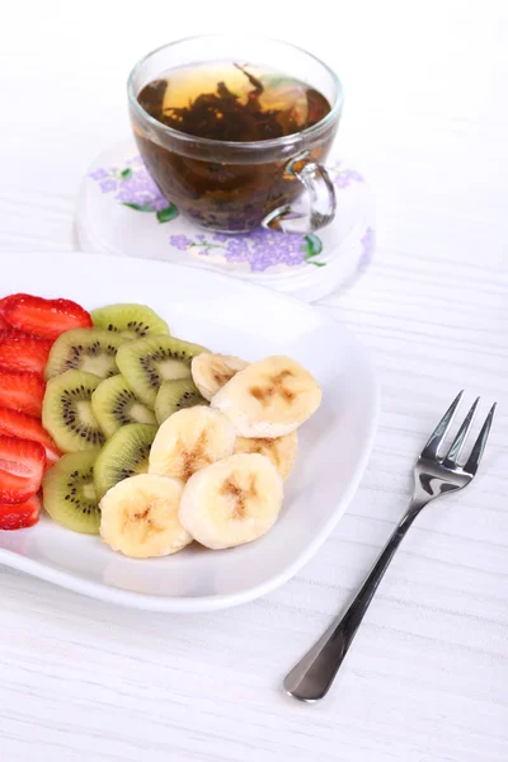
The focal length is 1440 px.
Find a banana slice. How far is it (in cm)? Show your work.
Location: (269, 398)
Edges: (217, 409), (318, 386)
Size in pixels = √((318 − 217)² + (409 − 386)²) = 104 px
Real size ≈ 4.0 cm
Distance = focal length × real size / size in pixels = 1440 × 4.0 / 104 = 55.4 cm
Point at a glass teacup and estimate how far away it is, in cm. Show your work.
Location: (240, 165)
Edges: (136, 66), (332, 216)
Size in pixels = √((332 − 136)² + (216 − 66)²) = 247 px
Real size ≈ 11.6 cm
Distance = focal length × real size / size in pixels = 1440 × 11.6 / 247 = 67.6 cm
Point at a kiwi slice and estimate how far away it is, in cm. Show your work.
Location: (155, 363)
Edges: (123, 375), (203, 347)
Size in pixels = √((203 − 123)² + (375 − 347)²) = 85 px
Real size ≈ 3.5 cm
Distance = focal length × real size / size in pixels = 1440 × 3.5 / 85 = 59.3 cm
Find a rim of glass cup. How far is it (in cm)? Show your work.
Location: (236, 144)
Edges: (127, 93), (340, 108)
Size in pixels = √((340 − 127)² + (108 − 93)²) = 214 px
Real size ≈ 10.1 cm
Distance = focal length × real size / size in pixels = 1440 × 10.1 / 214 = 68.0 cm
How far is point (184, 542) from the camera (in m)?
0.530
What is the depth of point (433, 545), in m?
0.566
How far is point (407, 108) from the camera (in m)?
0.897
